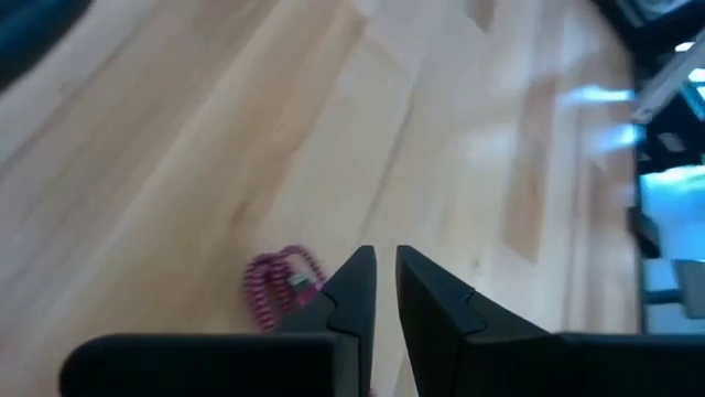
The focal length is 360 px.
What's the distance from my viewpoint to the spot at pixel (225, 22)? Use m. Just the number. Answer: 0.158
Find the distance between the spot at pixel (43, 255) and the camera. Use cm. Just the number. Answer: 10.8
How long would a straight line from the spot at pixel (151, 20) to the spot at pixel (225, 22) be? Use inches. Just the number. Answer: 1.2
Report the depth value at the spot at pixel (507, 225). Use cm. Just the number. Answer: 23.4
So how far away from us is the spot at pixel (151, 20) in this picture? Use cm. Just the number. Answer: 14.1
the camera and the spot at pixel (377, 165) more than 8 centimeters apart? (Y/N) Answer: Y
